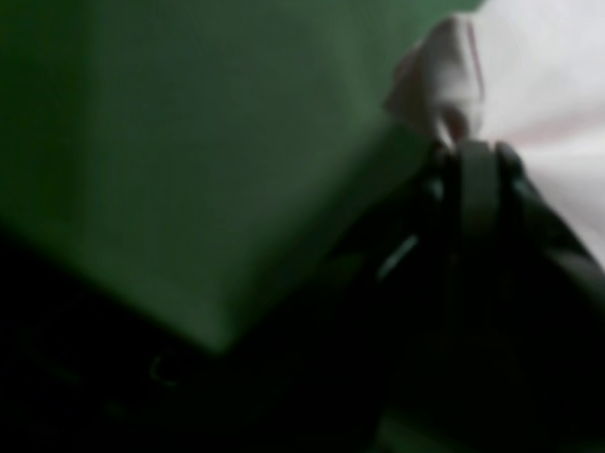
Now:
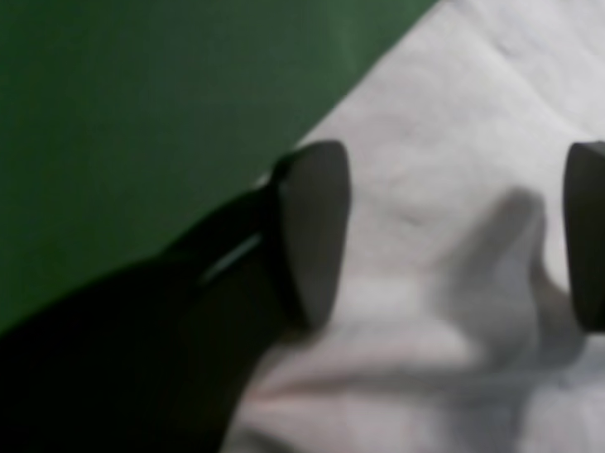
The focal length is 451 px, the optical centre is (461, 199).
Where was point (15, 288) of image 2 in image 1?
[161, 271]
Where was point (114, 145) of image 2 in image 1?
[217, 177]
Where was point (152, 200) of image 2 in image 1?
[243, 211]
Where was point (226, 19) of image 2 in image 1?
[281, 92]
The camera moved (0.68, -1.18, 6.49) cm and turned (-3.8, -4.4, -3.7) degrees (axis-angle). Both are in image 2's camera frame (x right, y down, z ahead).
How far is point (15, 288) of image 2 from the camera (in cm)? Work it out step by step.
Match in image 1: (161, 271)
Lens distortion: too large to triangulate
Depth by eye: about 9.8 cm
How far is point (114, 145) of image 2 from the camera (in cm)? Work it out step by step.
Match in image 1: (217, 177)
Lens distortion: small
Without the rotation = (217, 177) rotated by (3.8, 4.4, 3.7) degrees = (261, 134)
Disparity in x = 261 - 114 = 147 px
Pixels from centre = 261 - 461 = -200 px
Depth = (focal length * move right - pixels from centre * move ahead) / disparity = (451 * 0.68 - (-200) * 6.49) / 147 = (306.68 - (-1298)) / 147 = 1604.68 / 147 = 10.9 cm
